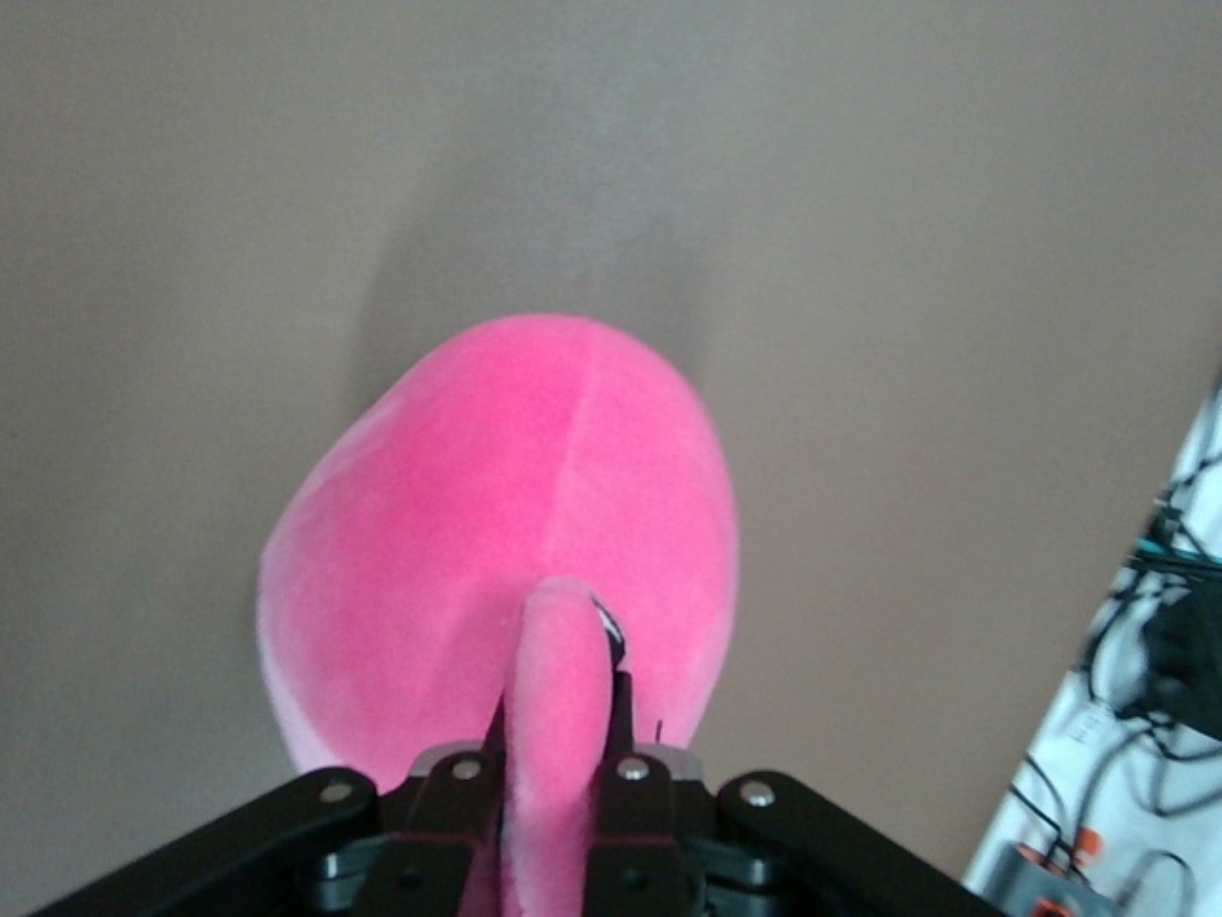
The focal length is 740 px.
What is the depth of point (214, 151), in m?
0.31
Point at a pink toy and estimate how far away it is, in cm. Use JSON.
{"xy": [537, 472], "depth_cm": 19.8}
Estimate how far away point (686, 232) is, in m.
0.35
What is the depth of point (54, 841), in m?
0.35
